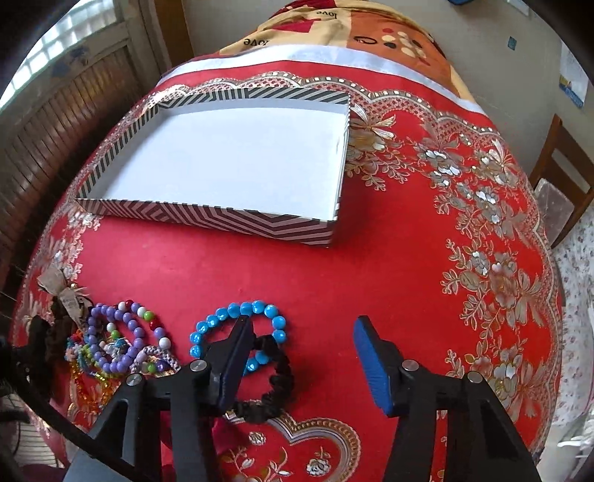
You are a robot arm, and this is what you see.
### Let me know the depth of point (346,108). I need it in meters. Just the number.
0.256

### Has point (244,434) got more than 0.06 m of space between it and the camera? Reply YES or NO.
YES

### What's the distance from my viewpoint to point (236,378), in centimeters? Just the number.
7.5

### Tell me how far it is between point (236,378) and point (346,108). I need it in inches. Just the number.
12.8

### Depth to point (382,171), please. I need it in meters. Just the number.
0.219

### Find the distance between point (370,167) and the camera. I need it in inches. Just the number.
8.7

